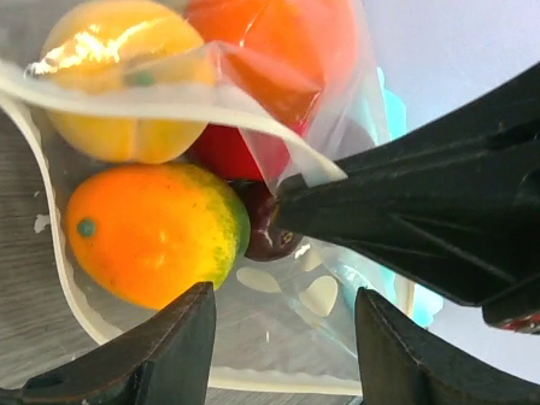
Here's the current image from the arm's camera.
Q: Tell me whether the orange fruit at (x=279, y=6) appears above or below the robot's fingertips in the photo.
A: above
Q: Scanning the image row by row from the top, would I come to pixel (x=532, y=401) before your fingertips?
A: no
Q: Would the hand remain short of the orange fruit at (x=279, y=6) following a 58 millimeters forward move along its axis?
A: yes
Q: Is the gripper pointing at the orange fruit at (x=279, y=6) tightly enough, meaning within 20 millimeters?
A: no
